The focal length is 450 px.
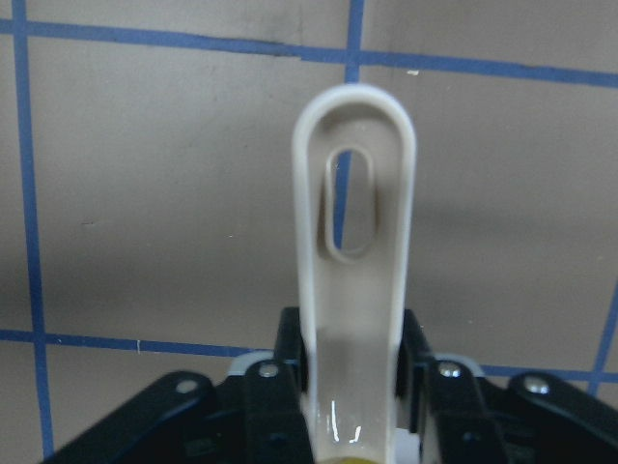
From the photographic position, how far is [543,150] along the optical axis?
1.114 ft

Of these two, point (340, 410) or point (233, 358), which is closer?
point (340, 410)

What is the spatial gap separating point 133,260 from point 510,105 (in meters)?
0.312

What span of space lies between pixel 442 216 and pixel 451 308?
0.079 metres

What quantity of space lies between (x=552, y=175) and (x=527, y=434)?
29.0cm

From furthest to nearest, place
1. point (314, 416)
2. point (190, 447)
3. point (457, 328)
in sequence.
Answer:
point (457, 328) > point (314, 416) > point (190, 447)

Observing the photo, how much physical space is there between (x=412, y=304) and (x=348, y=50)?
0.203 meters

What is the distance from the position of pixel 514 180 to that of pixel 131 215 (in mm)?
296

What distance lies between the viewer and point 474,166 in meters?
0.343

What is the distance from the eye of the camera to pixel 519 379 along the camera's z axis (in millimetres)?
105

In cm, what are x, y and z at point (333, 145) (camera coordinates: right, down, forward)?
(0.5, -2.6, 14.1)

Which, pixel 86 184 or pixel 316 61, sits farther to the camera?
pixel 86 184

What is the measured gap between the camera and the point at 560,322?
1.226 feet

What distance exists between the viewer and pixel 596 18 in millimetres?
317

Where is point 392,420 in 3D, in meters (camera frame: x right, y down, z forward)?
(0.024, 0.061, 0.145)

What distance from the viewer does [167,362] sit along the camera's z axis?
0.382 meters

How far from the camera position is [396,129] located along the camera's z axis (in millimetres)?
152

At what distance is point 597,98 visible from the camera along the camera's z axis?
33.0cm

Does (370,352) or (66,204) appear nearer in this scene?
(370,352)

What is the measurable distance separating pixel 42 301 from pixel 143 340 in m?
0.087

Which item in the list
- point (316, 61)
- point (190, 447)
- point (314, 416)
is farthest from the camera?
point (316, 61)

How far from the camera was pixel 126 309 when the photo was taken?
1.213 feet

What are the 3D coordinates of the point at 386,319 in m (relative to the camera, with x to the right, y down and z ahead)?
(0.022, 0.029, 0.145)
